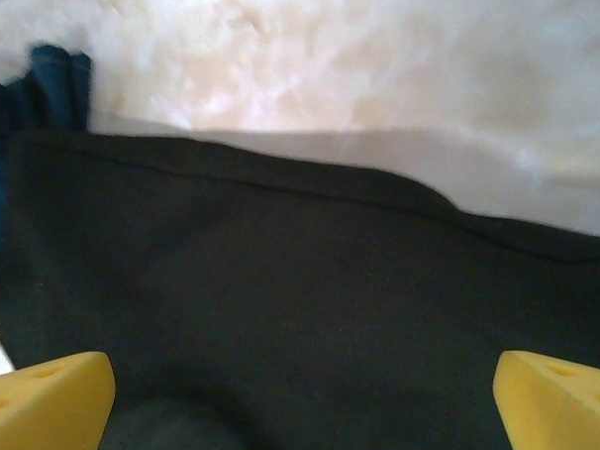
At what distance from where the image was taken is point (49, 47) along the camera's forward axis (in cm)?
30.3

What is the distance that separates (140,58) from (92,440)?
281 millimetres

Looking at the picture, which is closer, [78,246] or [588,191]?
[588,191]

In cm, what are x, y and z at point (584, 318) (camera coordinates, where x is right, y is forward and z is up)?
(10.4, 14.0, -3.4)

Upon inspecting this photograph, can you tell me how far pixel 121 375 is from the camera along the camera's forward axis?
0.230 m

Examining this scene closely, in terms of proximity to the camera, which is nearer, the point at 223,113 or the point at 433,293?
the point at 433,293

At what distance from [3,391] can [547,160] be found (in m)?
0.183

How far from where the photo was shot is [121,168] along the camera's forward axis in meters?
0.268

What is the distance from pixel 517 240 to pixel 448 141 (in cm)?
5.2

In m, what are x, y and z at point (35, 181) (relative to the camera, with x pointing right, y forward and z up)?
(-0.195, 0.285, 0.032)

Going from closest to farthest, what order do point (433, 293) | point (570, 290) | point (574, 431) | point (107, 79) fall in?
point (574, 431), point (570, 290), point (433, 293), point (107, 79)

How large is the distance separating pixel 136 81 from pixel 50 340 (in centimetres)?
19.3

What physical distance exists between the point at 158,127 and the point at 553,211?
0.243 metres

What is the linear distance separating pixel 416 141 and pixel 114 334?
0.677 feet

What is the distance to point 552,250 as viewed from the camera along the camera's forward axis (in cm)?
14.8

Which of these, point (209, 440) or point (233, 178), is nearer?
point (209, 440)

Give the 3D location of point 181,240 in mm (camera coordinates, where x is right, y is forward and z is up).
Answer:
(-74, 244, -10)

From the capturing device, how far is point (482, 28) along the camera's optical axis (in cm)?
17.1

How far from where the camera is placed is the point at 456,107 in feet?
0.568

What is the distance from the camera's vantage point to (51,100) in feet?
1.017

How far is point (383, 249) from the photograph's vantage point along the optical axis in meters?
0.183

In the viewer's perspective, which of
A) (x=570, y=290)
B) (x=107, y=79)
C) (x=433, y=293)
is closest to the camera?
(x=570, y=290)

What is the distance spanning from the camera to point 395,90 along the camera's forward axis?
0.189 m
